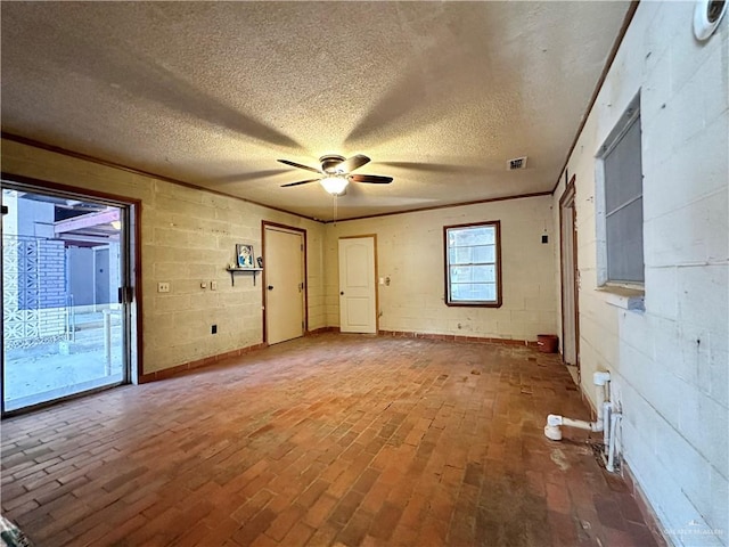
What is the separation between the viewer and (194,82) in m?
1.93

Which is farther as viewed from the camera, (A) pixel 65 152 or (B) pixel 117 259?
(B) pixel 117 259

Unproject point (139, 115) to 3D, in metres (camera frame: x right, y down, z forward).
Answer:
(-1.72, -1.21, 2.31)

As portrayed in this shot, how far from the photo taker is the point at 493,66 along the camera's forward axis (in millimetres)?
1830

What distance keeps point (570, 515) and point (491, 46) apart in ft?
7.97

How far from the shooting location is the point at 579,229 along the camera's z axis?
2812mm

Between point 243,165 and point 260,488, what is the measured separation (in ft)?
9.87

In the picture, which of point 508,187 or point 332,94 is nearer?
point 332,94

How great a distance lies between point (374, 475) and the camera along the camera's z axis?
175cm

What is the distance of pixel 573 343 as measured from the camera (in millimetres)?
3750

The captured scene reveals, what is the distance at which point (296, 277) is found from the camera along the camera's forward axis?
5.91 metres

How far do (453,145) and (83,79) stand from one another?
282 centimetres

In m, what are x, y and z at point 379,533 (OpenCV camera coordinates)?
(0.07, 1.17, 1.36)

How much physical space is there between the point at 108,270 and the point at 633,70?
4842mm

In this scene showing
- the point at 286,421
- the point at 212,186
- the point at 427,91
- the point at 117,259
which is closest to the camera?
the point at 427,91

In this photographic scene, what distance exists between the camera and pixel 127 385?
3.40 m

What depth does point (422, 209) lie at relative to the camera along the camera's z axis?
5582 millimetres

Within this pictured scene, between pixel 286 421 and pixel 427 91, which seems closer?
pixel 427 91

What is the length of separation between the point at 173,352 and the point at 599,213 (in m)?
4.61

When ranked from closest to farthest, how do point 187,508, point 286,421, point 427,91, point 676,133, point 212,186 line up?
point 676,133 → point 187,508 → point 427,91 → point 286,421 → point 212,186

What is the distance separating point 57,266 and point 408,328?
494cm

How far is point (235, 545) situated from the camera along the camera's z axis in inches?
51.7

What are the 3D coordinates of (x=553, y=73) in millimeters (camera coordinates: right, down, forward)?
(1191, -1263, 1909)
